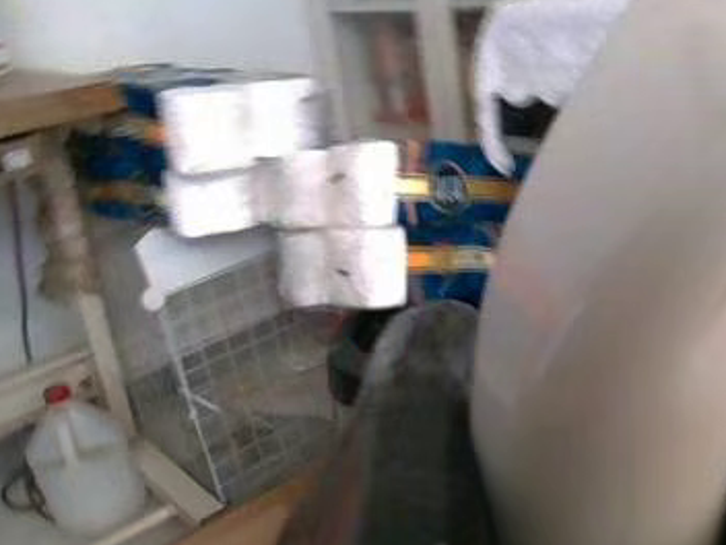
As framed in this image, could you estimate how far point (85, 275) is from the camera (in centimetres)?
127.5

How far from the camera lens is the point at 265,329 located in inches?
49.64

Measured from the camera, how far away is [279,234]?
1.067 metres

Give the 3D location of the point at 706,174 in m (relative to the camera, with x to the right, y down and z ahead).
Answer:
(0.027, -0.008, 0.063)

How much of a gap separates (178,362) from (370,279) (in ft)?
1.221

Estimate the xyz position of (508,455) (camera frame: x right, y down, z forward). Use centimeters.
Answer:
(1.1, 1.4, 6.1)

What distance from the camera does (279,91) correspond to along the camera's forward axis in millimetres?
1052

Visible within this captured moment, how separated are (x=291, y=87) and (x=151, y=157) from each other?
7.45 inches

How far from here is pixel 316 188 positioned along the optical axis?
0.994 metres

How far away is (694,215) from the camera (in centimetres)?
6.2

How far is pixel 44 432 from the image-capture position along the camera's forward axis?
4.171ft

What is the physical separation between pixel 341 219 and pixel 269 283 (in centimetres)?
30.6

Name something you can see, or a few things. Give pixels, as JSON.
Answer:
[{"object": "cream curved dustpan handle", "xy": [638, 374]}]

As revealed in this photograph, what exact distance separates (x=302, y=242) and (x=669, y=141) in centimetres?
97.2

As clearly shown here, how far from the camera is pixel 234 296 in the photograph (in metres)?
1.217
